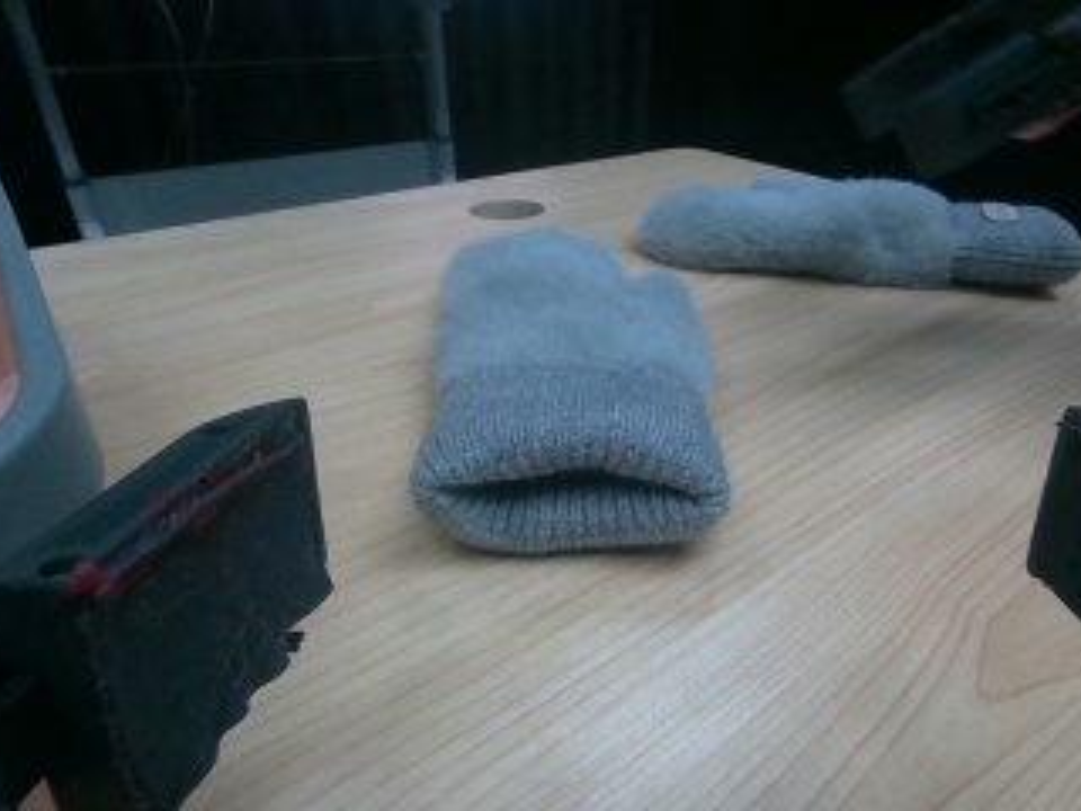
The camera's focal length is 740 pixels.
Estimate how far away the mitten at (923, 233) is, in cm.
36.9
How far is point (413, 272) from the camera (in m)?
0.384
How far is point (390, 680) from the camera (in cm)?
15.9
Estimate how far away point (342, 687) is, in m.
0.158
